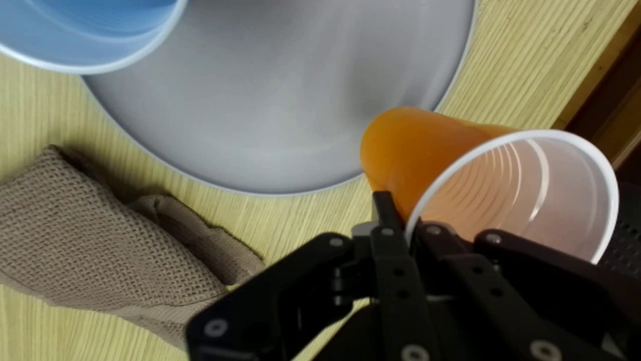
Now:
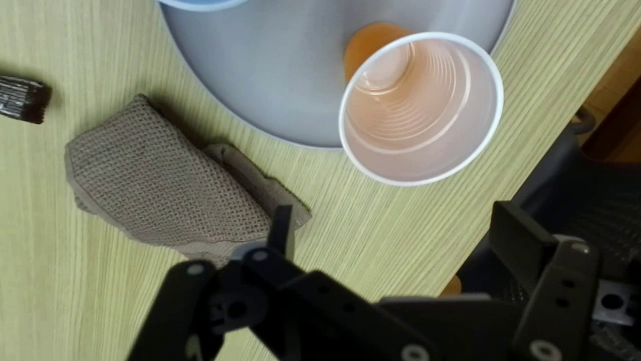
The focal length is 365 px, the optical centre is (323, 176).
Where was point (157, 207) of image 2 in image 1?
[80, 272]
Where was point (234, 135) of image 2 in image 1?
[170, 184]
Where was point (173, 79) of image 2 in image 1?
[92, 124]
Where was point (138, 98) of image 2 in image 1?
[48, 151]
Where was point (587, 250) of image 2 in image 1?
on the gripper
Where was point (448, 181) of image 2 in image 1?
hidden
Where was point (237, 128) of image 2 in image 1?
[172, 178]
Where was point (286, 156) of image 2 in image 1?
[231, 203]
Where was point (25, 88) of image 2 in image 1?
out of view
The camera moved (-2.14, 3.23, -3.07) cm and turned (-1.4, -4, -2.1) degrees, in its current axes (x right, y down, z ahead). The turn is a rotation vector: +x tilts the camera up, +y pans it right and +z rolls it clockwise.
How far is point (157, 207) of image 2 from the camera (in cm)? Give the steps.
Same point in image 1: (80, 272)
Lens distortion: small
Corrected for the turn = (80, 272) rotated by (1.4, 4, 2.1) degrees = (113, 251)
Parallax in x = 113 − 157 = -44 px
Pixels from centre = 113 − 323 = -210 px
Depth = (focal length × move right − pixels from centre × move ahead) ÷ parallax = (365 × (-2.14) − (-210) × (-3.07)) ÷ (-44) = (-781.1 − 644.7) ÷ (-44) = -1425.8 ÷ (-44) = 32.4 cm
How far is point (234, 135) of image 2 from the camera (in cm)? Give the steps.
Same point in image 1: (170, 184)
Lens distortion: small
Corrected for the turn = (170, 184) rotated by (1.4, 4, 2.1) degrees = (199, 170)
Parallax in x = 199 − 234 = -35 px
Pixels from centre = 199 − 323 = -124 px
Depth = (focal length × move right − pixels from centre × move ahead) ÷ parallax = (365 × (-2.14) − (-124) × (-3.07)) ÷ (-35) = (-781.1 − 380.68) ÷ (-35) = -1161.78 ÷ (-35) = 33.2 cm
